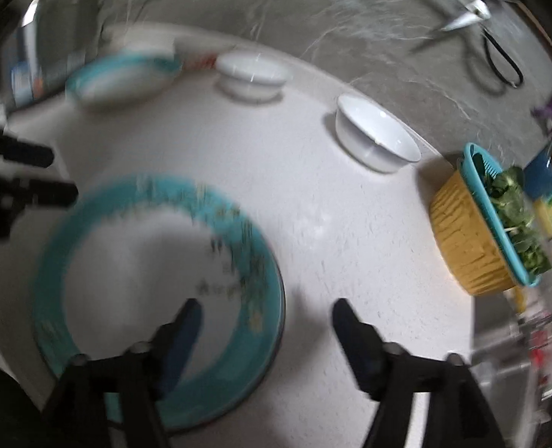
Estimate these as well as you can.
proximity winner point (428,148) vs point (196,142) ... Point (196,142)
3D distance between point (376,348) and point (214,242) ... 13.9 centimetres
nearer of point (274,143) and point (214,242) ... Point (214,242)
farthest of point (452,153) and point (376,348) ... Point (452,153)
